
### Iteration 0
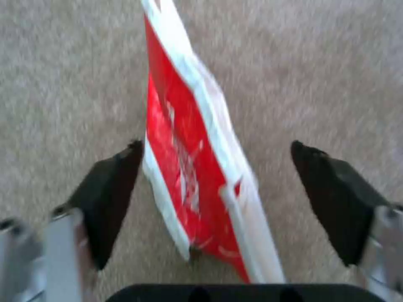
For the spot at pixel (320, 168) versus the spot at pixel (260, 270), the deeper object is the spot at pixel (320, 168).
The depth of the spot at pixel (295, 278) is 0.156 m.
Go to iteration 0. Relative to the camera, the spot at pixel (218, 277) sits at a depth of 0.152 m.
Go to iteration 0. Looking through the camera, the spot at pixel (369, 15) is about 0.222 m away.

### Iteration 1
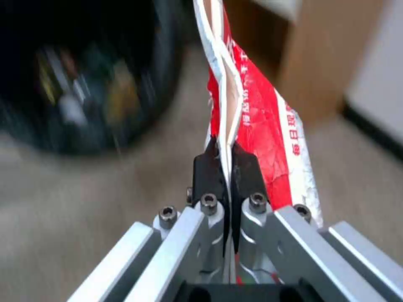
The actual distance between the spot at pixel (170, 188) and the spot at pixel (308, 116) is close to 0.480 m.
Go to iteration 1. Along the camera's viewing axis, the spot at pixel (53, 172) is 0.496 m out.
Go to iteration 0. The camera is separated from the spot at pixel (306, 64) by 0.200 m.
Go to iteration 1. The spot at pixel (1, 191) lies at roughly 0.460 m from the camera.
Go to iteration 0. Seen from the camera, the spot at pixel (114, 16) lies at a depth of 0.190 m.
